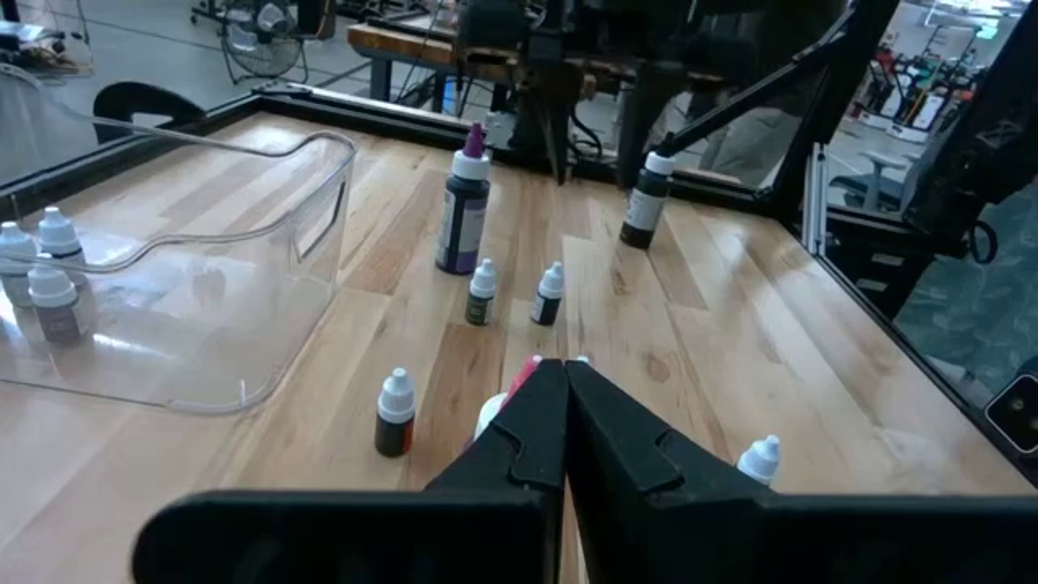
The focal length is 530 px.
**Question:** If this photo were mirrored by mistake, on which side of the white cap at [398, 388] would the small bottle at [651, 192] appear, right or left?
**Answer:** left

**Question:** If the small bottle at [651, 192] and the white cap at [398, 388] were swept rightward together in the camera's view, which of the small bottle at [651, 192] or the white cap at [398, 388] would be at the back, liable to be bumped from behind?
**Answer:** the white cap

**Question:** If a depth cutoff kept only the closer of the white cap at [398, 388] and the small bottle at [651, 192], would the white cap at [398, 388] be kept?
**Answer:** yes

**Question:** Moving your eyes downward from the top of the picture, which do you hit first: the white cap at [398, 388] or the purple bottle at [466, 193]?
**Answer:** the purple bottle

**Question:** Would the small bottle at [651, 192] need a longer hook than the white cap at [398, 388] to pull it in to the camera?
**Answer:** yes

